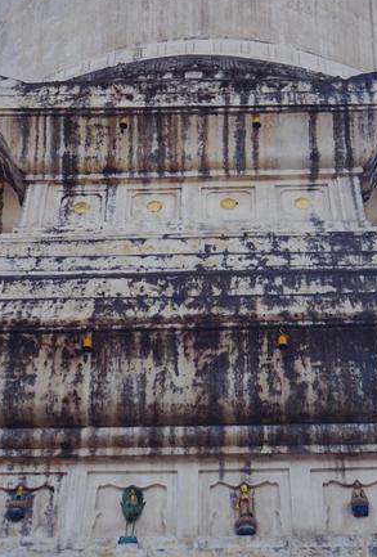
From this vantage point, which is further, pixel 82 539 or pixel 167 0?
pixel 167 0

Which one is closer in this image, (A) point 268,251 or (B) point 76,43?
(A) point 268,251

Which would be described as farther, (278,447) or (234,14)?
(234,14)

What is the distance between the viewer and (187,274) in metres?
10.4

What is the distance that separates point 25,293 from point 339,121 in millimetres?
3527

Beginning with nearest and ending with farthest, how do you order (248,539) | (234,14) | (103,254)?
(248,539) < (103,254) < (234,14)

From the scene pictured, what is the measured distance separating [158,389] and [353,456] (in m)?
1.52

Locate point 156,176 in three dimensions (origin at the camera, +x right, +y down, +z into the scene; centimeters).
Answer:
(-29, -93, 1207)

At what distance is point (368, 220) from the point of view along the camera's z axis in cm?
1216

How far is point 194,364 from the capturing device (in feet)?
32.8

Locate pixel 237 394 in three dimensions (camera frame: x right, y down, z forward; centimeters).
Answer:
(36, 86, 988)

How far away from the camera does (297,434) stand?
981 centimetres

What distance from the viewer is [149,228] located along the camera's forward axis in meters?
11.5

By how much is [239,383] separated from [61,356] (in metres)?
1.38

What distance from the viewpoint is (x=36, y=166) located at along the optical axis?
39.6 ft

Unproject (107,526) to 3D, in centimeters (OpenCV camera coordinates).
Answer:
(-58, 178, 960)

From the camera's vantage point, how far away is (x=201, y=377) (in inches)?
392

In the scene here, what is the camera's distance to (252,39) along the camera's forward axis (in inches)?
553

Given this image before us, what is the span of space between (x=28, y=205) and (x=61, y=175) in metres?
0.44

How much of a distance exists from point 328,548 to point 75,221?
4099 mm

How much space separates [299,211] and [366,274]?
5.52 ft

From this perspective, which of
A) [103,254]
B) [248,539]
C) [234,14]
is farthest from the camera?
[234,14]

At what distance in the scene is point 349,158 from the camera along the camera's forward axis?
12.0m
